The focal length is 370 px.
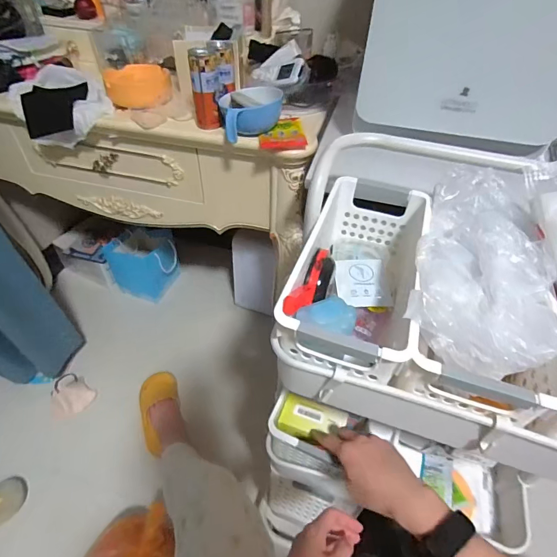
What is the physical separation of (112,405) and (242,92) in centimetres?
93.5

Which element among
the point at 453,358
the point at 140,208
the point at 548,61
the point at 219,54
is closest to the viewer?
the point at 453,358

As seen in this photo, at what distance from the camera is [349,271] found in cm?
50.8

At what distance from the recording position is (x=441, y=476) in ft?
1.957

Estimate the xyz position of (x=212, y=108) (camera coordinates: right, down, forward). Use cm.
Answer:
(-12.6, -32.5, 70.4)

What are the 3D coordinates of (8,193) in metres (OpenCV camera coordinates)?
(-0.837, -0.264, 1.143)

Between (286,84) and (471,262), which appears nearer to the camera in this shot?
(471,262)

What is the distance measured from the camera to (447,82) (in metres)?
0.596

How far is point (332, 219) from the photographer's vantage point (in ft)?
1.832

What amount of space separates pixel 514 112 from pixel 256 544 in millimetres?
761

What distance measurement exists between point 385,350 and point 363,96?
486mm

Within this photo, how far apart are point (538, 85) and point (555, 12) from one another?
92 millimetres

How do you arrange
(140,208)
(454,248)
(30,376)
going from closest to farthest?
(454,248)
(140,208)
(30,376)

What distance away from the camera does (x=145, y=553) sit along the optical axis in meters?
0.723

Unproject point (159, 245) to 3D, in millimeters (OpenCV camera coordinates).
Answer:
(-421, -118, 1304)

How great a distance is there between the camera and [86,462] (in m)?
0.992

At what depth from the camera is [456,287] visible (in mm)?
364

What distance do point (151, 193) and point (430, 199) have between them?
66.7 cm

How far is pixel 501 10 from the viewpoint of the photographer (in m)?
0.525

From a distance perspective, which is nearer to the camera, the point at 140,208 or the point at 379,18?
the point at 379,18

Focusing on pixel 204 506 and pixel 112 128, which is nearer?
pixel 204 506

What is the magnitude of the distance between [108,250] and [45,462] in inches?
26.04

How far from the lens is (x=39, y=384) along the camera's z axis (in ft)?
3.597
